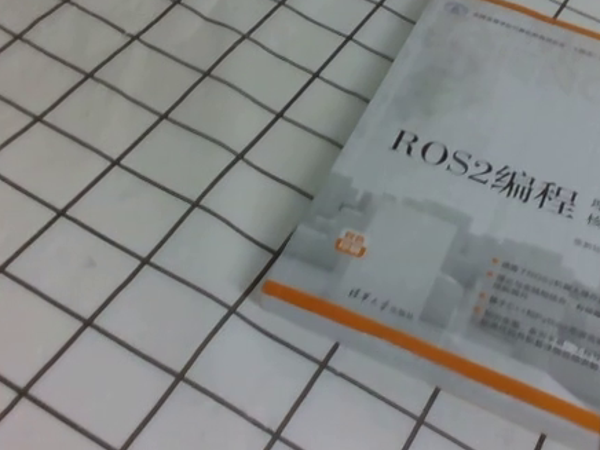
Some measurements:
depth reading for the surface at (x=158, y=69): 47 centimetres
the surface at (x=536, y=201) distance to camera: 42 centimetres
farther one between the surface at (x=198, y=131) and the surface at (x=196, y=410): the surface at (x=198, y=131)
